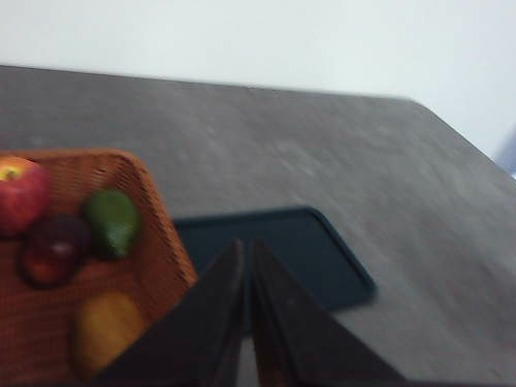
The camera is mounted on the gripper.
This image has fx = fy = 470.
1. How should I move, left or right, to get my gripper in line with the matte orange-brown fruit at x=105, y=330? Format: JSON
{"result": "left"}
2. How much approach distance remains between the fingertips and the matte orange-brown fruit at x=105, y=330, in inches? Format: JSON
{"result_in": 7.4}
